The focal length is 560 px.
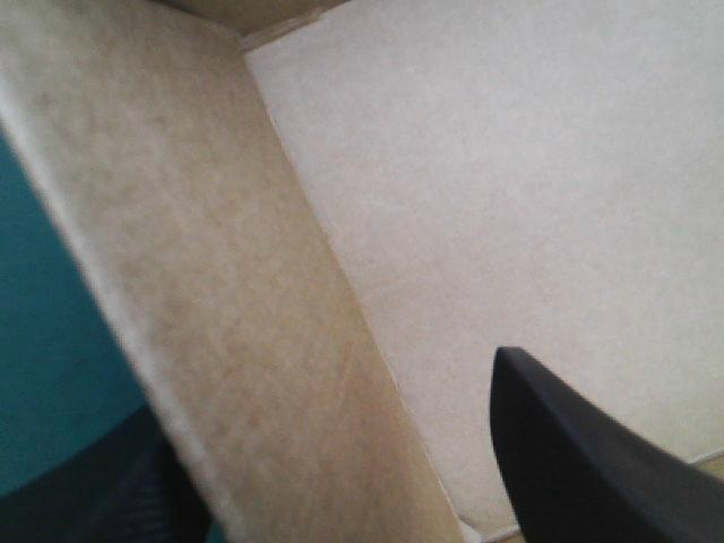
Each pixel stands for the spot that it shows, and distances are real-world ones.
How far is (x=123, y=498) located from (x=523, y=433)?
0.066m

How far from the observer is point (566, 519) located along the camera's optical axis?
0.083 m

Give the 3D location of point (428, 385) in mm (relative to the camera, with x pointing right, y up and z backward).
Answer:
(23, -47, -186)

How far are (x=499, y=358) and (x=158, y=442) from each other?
65 millimetres

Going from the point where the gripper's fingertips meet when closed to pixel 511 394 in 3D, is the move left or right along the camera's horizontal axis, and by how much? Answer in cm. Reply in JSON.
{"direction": "right", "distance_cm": 2.7}

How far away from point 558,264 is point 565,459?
0.105 m

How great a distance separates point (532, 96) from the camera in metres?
0.170

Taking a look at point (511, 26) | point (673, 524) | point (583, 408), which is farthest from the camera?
point (511, 26)

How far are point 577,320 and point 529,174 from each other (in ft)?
0.166

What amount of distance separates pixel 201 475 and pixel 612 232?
0.489 feet

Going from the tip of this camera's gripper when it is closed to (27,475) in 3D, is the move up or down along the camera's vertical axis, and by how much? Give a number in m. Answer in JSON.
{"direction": "down", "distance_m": 0.047}

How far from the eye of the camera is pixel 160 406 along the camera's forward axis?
0.071 metres

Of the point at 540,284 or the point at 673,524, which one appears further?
the point at 540,284

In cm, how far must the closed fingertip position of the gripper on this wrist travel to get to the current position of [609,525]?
5.9

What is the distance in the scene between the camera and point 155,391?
0.070 metres

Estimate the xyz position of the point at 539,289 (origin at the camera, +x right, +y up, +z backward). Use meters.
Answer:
(0.059, -0.015, -0.181)

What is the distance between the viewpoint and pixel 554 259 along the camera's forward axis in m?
0.179

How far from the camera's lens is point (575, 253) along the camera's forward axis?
0.179 metres

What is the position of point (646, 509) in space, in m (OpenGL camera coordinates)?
(0.032, -0.030, -0.064)

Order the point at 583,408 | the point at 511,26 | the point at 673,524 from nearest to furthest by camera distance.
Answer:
the point at 673,524
the point at 583,408
the point at 511,26

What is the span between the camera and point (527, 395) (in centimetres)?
9.7

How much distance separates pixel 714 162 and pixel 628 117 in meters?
0.031

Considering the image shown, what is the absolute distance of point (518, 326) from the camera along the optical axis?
0.601ft

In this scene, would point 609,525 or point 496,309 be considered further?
point 496,309

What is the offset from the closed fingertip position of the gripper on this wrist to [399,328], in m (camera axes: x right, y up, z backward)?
(0.012, 0.003, -0.064)

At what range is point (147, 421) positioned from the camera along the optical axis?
0.087m
